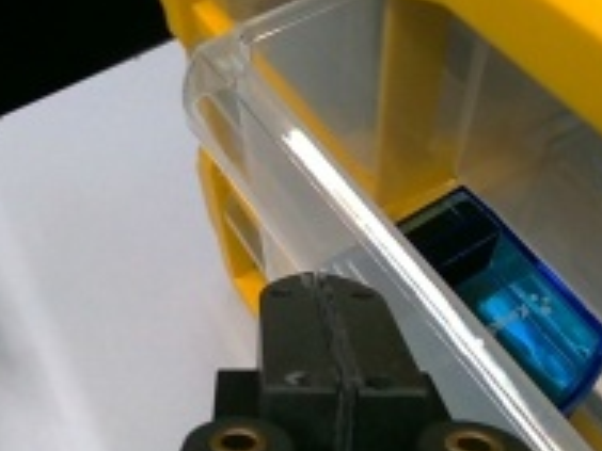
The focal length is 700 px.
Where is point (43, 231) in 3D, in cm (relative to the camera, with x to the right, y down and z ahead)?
(-18.6, 0.4, 48.9)

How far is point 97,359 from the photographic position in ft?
1.396

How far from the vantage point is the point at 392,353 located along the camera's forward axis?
87 mm

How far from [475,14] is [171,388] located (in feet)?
1.091

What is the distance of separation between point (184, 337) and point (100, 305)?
2.51 inches

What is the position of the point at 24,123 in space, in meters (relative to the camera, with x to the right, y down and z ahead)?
(-0.225, -0.083, 0.557)

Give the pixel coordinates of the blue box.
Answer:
(510, 299)

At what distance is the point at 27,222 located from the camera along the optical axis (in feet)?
1.624

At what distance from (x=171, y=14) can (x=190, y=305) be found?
209 mm

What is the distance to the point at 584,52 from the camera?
10.8 centimetres

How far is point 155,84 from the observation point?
57.4 cm

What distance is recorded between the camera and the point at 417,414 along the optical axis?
0.259 ft

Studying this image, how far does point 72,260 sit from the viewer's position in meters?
0.473

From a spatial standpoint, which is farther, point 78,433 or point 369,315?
point 78,433

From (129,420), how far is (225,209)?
14.1 cm

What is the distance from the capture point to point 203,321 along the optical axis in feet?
1.437

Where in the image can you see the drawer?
(321, 87)
